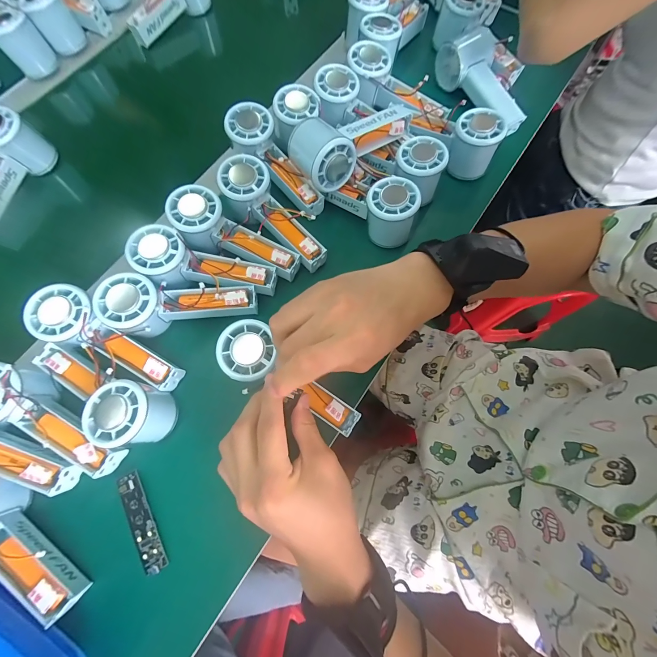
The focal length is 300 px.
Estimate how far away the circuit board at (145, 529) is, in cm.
28.7
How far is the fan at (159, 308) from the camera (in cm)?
32.4
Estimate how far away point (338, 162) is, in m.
0.323
